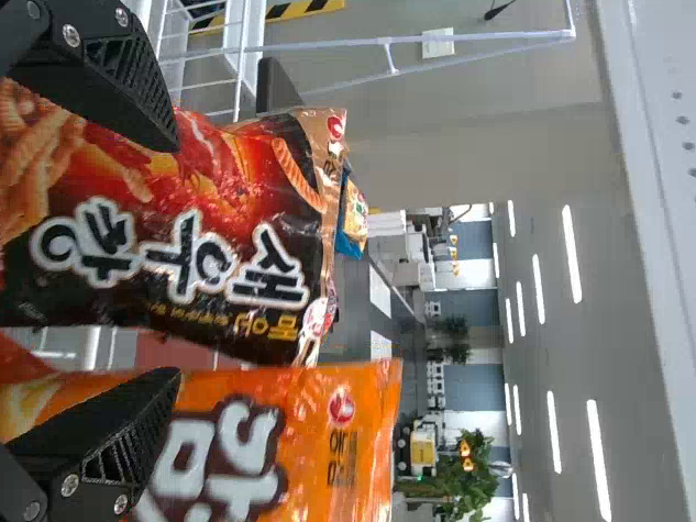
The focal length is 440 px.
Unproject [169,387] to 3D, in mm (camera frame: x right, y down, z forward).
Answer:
(-60, 42, 145)

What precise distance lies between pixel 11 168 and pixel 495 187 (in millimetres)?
2057

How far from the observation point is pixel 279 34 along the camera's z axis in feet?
6.04

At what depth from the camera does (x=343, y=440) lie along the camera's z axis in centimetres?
20.7

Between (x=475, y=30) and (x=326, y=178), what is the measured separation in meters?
1.64

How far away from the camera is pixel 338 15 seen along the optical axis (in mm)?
1790

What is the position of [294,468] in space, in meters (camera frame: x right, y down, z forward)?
(-0.024, 0.094, 0.195)

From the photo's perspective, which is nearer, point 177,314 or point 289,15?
point 177,314

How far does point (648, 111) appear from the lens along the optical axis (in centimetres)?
23.9

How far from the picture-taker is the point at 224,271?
0.22 meters

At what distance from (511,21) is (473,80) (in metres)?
0.28

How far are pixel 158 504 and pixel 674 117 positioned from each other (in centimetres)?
32.3

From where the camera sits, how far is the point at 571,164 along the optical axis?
1825 millimetres

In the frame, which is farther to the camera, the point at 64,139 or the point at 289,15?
the point at 289,15

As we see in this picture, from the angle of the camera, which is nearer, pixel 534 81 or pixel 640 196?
pixel 640 196

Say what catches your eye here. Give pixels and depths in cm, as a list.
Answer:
- blue-and-gold packet (353, 217): 145.8 cm

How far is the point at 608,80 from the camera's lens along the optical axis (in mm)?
251

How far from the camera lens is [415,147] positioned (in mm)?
1689
